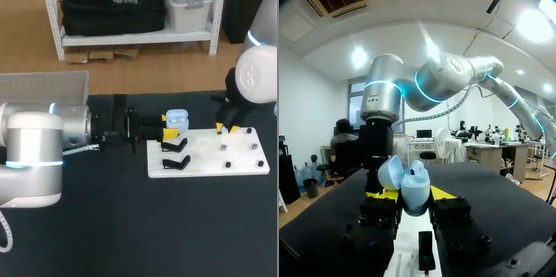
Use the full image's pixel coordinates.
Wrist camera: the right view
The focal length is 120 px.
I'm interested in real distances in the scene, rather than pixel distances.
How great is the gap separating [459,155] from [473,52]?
2160 millimetres

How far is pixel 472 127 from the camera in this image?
169.1 centimetres

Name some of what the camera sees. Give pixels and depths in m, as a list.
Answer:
- open case (413, 186): 0.100 m

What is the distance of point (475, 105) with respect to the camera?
264.8 cm

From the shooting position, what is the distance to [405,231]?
0.594 ft

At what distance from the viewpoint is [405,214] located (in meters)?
0.24

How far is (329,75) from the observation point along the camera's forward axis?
2.14m

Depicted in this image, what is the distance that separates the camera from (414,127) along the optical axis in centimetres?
285.9

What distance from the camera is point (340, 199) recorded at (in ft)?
0.92

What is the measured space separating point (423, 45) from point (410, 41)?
0.27m

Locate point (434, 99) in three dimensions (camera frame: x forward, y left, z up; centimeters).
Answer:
(28.7, -4.2, 9.7)

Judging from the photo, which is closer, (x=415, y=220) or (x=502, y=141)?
(x=415, y=220)

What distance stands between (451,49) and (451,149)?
1949 millimetres

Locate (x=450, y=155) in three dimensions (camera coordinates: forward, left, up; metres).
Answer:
(1.235, -0.349, -0.178)

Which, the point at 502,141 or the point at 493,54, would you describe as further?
the point at 493,54

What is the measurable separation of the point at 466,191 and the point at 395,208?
33.0 cm

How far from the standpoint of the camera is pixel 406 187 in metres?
0.10

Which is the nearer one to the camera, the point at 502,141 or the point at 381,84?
the point at 381,84
